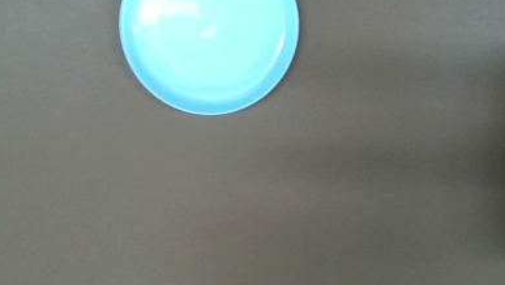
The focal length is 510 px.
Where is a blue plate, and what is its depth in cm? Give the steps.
Position in the image: (209, 11)
Opposite edges: (120, 24), (298, 24)
Apparent span = 298 - 120 = 178 px
Actual span ≈ 18.5 cm
Depth = focal length × actual span / apparent span = 510 × 18.5 / 178 = 53.0 cm
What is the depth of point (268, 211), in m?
0.584
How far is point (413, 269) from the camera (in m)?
0.599
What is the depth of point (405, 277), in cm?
60.1
